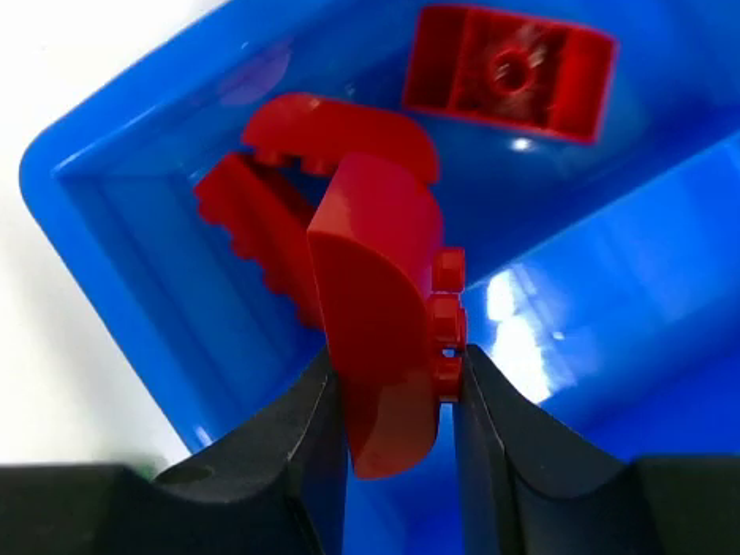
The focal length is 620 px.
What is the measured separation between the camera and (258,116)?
194 millimetres

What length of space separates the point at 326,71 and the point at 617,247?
0.399 ft

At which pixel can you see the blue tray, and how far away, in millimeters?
(103, 193), 176 millimeters

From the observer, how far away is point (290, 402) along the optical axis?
10.3 cm

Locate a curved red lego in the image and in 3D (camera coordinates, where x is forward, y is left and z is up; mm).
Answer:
[378,305], at (112, -2, -5)

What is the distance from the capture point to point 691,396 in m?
0.22

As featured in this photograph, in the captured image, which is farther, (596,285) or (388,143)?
(596,285)

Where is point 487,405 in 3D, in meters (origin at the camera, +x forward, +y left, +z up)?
(0.100, -0.019, -0.021)

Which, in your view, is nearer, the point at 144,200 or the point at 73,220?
the point at 73,220

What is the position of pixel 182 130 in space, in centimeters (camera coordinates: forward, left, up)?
(18.0, 5.3, 4.2)

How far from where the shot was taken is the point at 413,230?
0.373 feet

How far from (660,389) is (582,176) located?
0.09 m

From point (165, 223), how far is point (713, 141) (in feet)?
0.54

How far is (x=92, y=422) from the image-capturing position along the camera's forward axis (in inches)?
10.17

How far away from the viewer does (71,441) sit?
26.1cm

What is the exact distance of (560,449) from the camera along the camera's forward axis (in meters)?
0.08

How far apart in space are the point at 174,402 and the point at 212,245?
71mm

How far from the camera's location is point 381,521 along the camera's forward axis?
237mm

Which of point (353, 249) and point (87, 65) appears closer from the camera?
point (353, 249)
